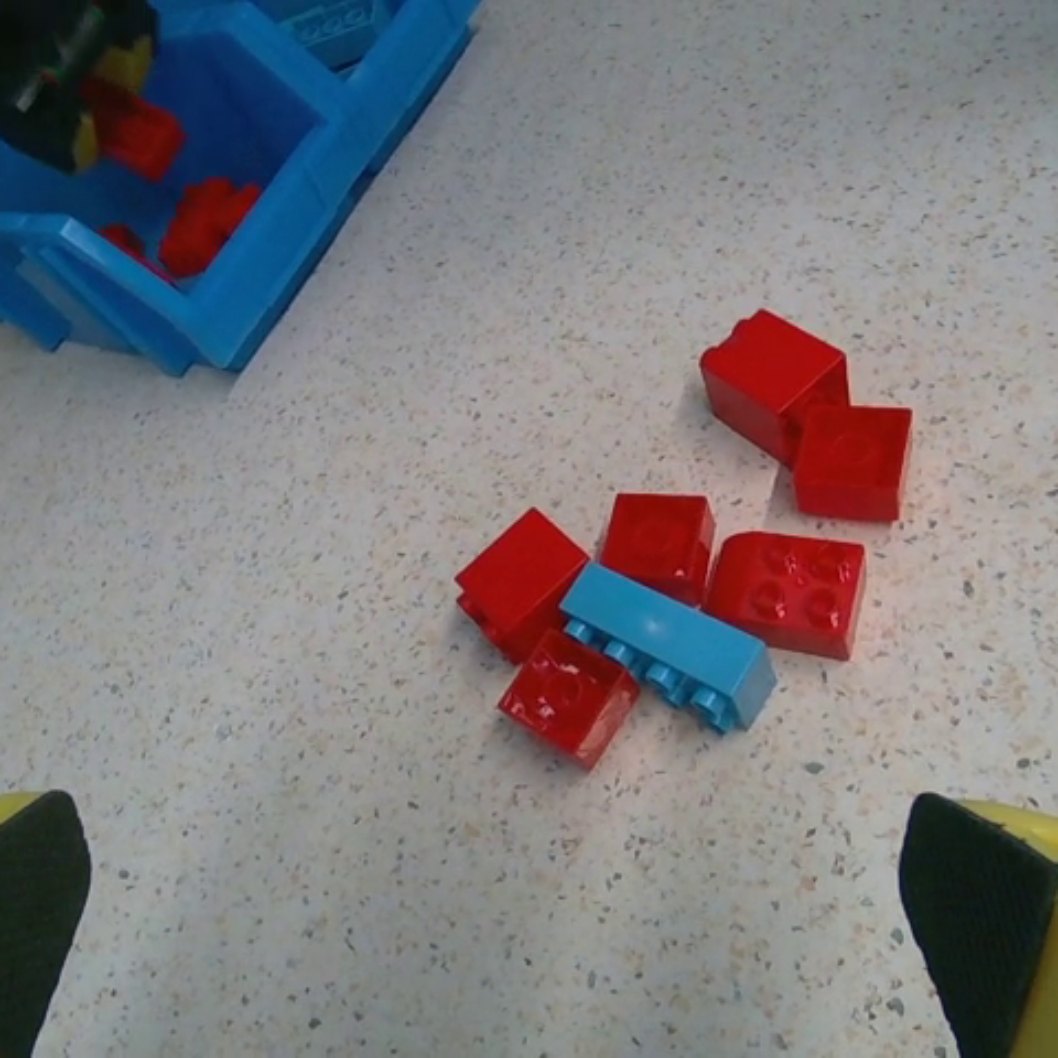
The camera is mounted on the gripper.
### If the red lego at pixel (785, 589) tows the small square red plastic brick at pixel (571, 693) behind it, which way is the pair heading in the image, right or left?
right

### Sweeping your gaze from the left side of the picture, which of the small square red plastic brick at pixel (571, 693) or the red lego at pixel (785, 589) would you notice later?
the red lego

